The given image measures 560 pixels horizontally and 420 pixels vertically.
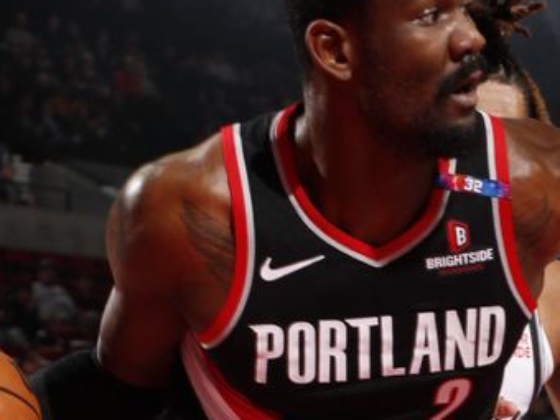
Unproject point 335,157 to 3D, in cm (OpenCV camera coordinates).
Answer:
(9, -8, 303)

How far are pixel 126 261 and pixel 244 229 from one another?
0.63 ft

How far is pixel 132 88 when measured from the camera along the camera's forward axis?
26.4 m

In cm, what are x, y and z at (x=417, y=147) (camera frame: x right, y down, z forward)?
(21, -10, 297)

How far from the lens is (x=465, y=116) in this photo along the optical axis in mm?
2945

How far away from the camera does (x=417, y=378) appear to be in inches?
118

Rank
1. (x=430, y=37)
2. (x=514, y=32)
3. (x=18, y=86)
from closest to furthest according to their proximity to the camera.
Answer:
(x=430, y=37) → (x=514, y=32) → (x=18, y=86)

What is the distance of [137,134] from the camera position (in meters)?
25.7

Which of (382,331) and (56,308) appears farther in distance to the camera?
(56,308)

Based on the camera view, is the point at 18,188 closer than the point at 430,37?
No

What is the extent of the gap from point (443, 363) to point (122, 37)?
81.8 feet

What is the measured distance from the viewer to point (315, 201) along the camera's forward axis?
3.03 m

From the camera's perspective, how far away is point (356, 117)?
302cm

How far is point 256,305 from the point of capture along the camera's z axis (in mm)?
2936

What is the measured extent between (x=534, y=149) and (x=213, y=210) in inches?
22.3

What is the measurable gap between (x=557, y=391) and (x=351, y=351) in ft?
2.58

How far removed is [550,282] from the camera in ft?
13.2

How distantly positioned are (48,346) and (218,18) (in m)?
12.0

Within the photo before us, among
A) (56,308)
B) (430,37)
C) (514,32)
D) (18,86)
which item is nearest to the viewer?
(430,37)

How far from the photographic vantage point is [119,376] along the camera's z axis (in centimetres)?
318

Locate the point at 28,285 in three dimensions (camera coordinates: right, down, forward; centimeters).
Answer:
(-269, 81, 2029)

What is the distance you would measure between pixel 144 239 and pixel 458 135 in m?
0.51

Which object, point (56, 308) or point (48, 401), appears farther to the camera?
point (56, 308)
